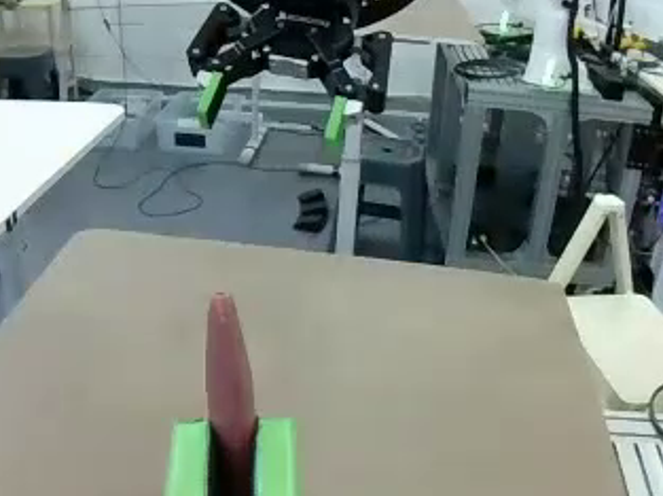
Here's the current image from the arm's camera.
Estimate how far from the lens the spot at [54, 206] is.
(A) 1.5 meters
(B) 3.2 meters
(B) 3.2 meters
Would you say the spot at [416, 215] or the spot at [500, 119] is farther from the camera?
(A) the spot at [500, 119]
(B) the spot at [416, 215]
(A) the spot at [500, 119]
From this vantage point, how far off is the spot at [644, 429]?
(A) 0.4 meters
(B) 0.9 meters
(B) 0.9 meters
Of the spot at [443, 435] and the spot at [513, 124], which is a longer way from the camera?
(A) the spot at [513, 124]
(B) the spot at [443, 435]
(A) the spot at [513, 124]
Depth to the spot at [28, 488], please.
(A) 0.3 meters
(B) 0.2 meters
(C) 0.5 meters
(C) 0.5 meters
